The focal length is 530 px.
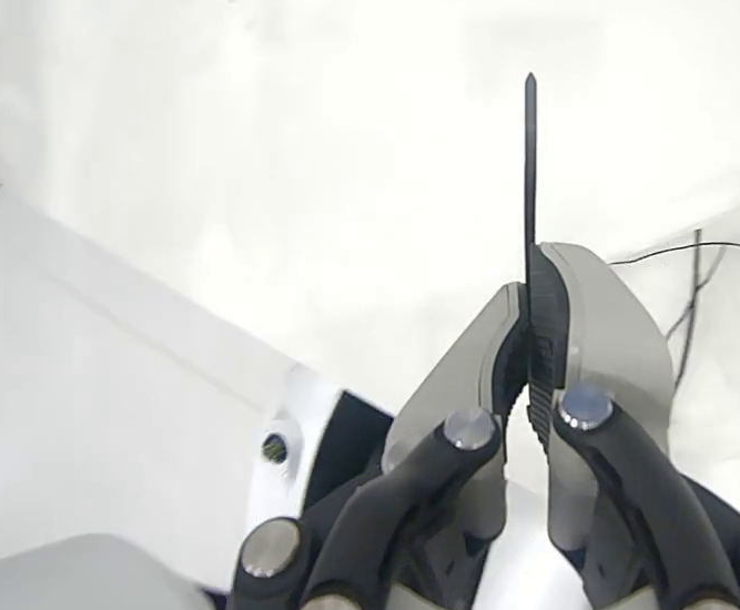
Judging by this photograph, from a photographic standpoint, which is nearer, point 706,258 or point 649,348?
point 649,348

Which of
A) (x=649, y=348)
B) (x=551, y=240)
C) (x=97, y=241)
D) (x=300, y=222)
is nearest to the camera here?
(x=649, y=348)

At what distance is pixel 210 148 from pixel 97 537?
302 mm

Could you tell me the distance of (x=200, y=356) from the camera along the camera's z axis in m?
1.502

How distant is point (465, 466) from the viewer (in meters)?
0.082

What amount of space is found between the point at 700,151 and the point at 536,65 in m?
0.084

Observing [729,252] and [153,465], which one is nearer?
[729,252]

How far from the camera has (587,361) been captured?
8.5 centimetres

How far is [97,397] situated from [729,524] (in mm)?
1949

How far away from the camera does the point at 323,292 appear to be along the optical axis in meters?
0.341

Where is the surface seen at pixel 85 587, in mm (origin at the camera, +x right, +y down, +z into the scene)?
(-181, 184, 401)

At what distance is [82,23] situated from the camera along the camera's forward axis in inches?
16.74

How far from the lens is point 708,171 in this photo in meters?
0.191

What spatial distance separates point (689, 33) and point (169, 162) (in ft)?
1.104

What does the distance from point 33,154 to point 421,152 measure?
1.218ft

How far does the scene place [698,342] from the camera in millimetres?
208

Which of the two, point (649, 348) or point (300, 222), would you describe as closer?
point (649, 348)

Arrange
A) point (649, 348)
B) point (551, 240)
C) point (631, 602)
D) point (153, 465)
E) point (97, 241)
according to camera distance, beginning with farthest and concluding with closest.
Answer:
1. point (153, 465)
2. point (97, 241)
3. point (551, 240)
4. point (649, 348)
5. point (631, 602)

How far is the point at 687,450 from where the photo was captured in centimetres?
22.1

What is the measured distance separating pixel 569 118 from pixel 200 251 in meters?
0.272

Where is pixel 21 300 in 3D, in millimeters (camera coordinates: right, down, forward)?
(-1072, -21, 1969)

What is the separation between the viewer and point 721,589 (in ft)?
0.177

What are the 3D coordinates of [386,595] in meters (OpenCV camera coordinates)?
(0.003, 0.035, 0.066)
